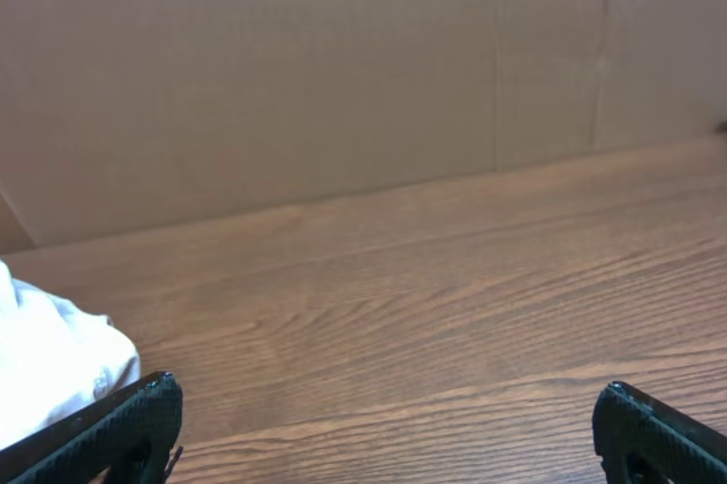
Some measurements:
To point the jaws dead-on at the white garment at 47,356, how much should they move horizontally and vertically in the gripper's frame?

The gripper should go 8 in to the left and 4 in down.

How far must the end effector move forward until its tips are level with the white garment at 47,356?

I'd say 5 in.

